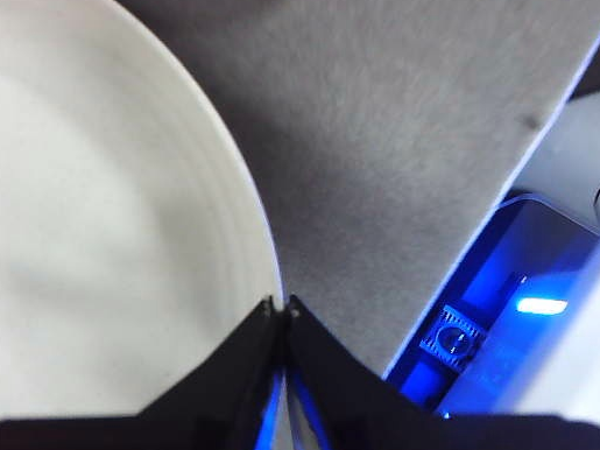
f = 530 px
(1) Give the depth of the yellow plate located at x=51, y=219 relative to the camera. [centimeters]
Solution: Estimated at 16.3 cm.
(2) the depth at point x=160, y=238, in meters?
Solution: Close to 0.161 m.
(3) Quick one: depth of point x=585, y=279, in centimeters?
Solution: Looks like 26.0 cm.
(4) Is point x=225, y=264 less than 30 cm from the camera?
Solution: yes
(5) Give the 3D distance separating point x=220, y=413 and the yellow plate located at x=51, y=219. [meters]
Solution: My estimate is 0.110 m.
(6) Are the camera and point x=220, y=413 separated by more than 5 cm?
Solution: yes
